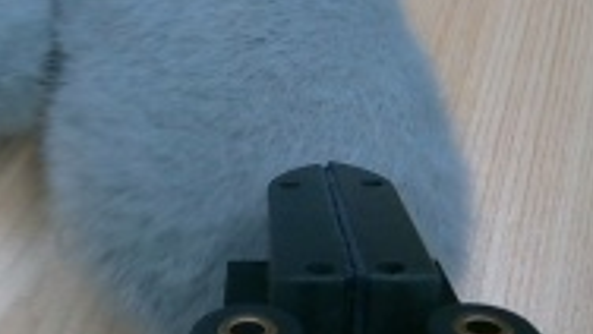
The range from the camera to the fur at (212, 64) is 5 inches.
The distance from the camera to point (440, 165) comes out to 6 inches.
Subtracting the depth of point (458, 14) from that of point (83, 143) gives -3 inches.
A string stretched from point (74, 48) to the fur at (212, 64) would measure 1 inch.
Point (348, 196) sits 4 inches from the camera.
